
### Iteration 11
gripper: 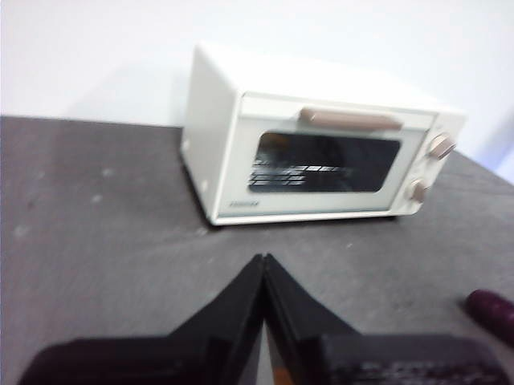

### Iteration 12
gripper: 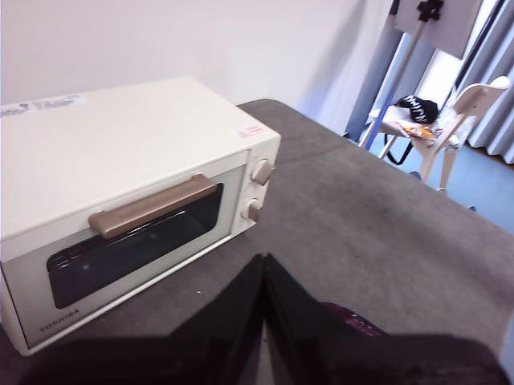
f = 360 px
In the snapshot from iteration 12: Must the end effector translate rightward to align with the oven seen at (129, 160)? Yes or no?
no

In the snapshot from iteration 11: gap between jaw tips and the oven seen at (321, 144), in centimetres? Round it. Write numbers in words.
thirty-six centimetres

